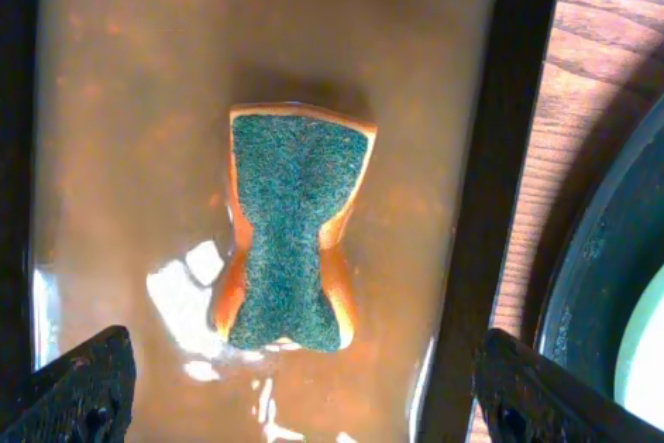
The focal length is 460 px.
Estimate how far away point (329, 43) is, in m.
0.179
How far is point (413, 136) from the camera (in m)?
0.187
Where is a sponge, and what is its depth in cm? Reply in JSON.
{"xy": [299, 147], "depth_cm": 16.0}
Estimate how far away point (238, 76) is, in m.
0.181
